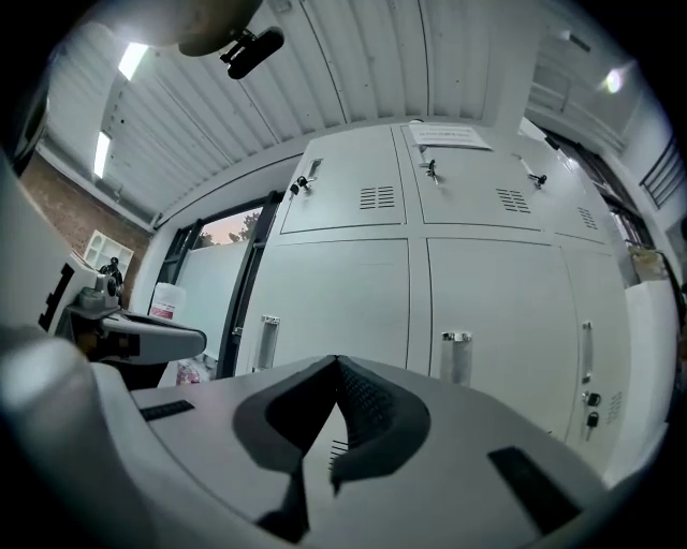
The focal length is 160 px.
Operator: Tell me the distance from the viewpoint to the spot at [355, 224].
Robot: approximately 11.4 inches
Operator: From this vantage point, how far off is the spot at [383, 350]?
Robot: approximately 8.0 inches
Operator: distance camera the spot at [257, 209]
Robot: approximately 67.8 inches
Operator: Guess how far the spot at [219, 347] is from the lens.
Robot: approximately 46.6 inches
